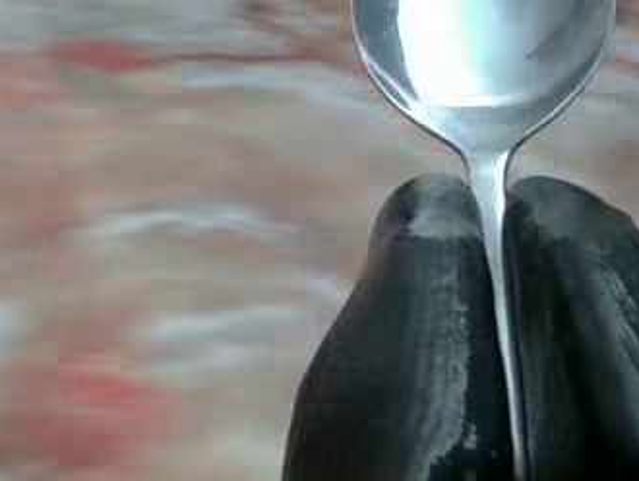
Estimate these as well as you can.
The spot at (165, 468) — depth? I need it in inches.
Maybe 7.8 in.

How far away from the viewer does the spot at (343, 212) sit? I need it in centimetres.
The depth is 30.5 cm.

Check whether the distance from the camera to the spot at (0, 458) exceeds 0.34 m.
Nope.

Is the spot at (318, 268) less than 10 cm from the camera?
Nope.

